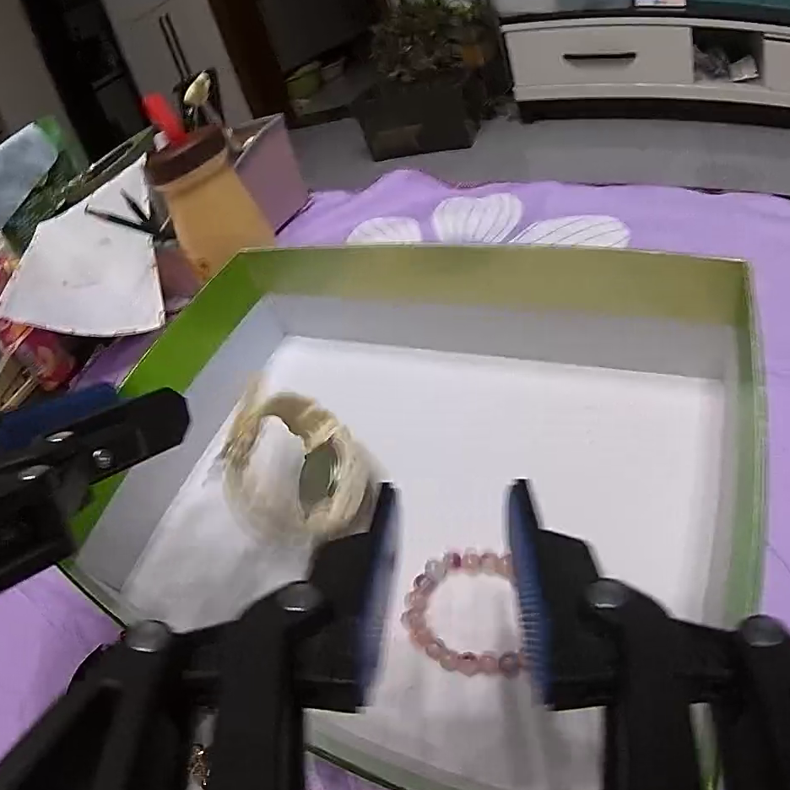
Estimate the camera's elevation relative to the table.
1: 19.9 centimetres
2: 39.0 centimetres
1

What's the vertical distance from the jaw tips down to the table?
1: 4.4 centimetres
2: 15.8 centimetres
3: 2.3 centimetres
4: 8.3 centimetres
4

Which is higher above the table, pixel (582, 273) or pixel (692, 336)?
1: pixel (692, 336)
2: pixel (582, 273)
2

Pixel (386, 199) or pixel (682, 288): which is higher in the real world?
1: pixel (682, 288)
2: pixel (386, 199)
1

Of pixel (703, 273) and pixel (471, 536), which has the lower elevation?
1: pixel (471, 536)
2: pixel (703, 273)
1

